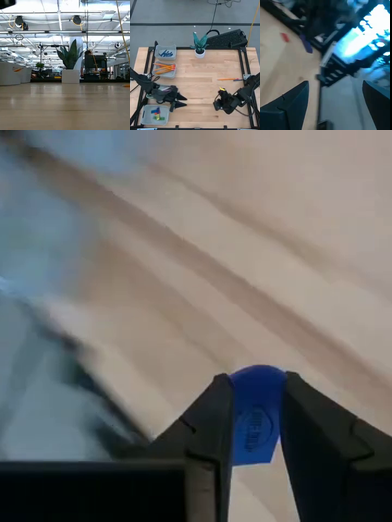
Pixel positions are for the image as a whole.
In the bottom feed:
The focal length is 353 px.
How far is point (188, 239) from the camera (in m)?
0.326
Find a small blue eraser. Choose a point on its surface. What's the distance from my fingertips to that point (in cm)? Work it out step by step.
Where the fingertips would meet: pixel (253, 388), depth ≈ 10.9 cm
Small blue eraser: pixel (253, 415), depth ≈ 9.7 cm
Forward = object depth − fingertip depth = 9.7 − 10.9 = -1.2 cm
Right of the fingertips ≈ -0.1 cm
Down from the fingertips ≈ 0.6 cm
Straight-line distance = √(forward² + right² + down²) = √((-1.2)² + (-0.1)² + 0.6²) = 1.3 cm
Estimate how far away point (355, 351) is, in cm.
24.1
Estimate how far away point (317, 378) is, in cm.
25.5
